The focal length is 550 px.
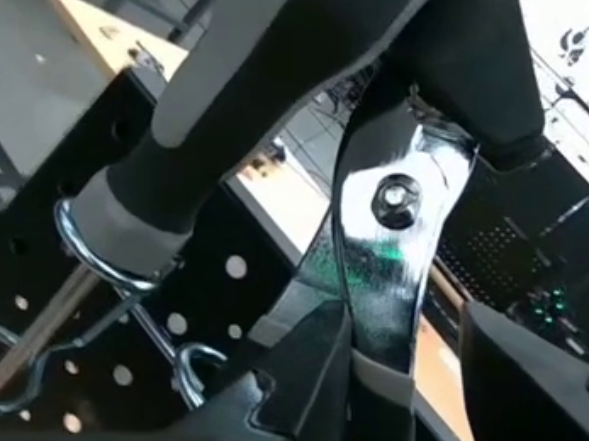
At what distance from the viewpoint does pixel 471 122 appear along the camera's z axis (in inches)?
4.62

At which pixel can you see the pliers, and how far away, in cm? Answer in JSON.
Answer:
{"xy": [382, 258], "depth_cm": 11.4}

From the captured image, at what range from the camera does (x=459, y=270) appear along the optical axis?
95.41 inches

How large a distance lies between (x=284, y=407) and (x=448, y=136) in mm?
77

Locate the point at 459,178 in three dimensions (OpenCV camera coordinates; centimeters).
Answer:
(3.6, -0.9, 11.7)

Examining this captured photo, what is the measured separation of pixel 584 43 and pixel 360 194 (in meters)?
3.478

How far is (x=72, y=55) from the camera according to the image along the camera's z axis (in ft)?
9.893

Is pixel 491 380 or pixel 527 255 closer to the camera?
pixel 491 380

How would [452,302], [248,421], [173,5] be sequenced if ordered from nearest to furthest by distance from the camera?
[248,421] < [452,302] < [173,5]

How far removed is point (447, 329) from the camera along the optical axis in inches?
89.26

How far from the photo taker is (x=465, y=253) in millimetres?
2411

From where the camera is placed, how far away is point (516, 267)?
92.19 inches

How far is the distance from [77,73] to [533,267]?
242.3 cm

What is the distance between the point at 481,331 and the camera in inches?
3.40

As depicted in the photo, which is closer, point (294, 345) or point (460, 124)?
point (294, 345)

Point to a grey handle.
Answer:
[229,106]

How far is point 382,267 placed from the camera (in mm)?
114

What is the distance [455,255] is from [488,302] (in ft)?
0.830

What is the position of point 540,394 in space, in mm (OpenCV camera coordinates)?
(31, 22, 65)

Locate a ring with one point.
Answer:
(102, 268)
